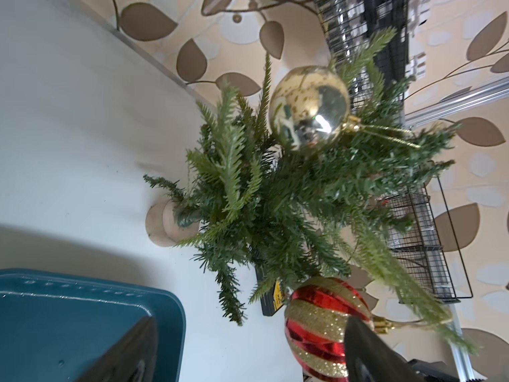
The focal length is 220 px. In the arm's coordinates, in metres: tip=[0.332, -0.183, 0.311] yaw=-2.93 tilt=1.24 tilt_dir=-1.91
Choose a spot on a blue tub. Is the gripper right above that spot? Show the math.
Blue tub: pixel (22, 328)
Going straight down, the gripper lands at: (24, 325)
Gap right in the picture ≈ -0.001 m
Gap up in the picture ≈ -0.003 m
Picture right, in the arm's axes = (cos(yaw), sin(yaw)) = (cos(-2.93), sin(-2.93)) = (-0.978, -0.210)
Picture up, in the arm's axes = (-sin(yaw), cos(yaw)) = (0.210, -0.978)
Move = gap right × picture right + gap up × picture up = -0.001 × (-0.978, -0.210) + (-0.003) × (0.210, -0.978) = (0.000, 0.003) m
New position = tip + move = (0.332, -0.183) + (0.000, 0.003) = (0.332, -0.180) m
Length of the move = √(0.000² + 0.003²) = 0.003 m
Lined up (within 0.02 m)? 0.003 < 0.02, so yes
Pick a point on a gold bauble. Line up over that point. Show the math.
Gold bauble: pixel (310, 99)
Going straight down, the gripper lands at: (24, 325)
Gap right in the picture ≈ 0.018 m
Gap up in the picture ≈ 0.123 m
Picture right, in the arm's axes = (cos(yaw), sin(yaw)) = (cos(-2.93), sin(-2.93)) = (-0.978, -0.210)
Picture up, in the arm's axes = (-sin(yaw), cos(yaw)) = (0.210, -0.978)
Move = gap right × picture right + gap up × picture up = 0.018 × (-0.978, -0.210) + 0.123 × (0.210, -0.978) = (0.008, -0.124) m
New position = tip + move = (0.332, -0.183) + (0.008, -0.124) = (0.340, -0.307) m
Length of the move = √(0.008² + (-0.124)²) = 0.124 m
Lined up before moving (within 0.02 m)? 0.124 ≥ 0.02, so no
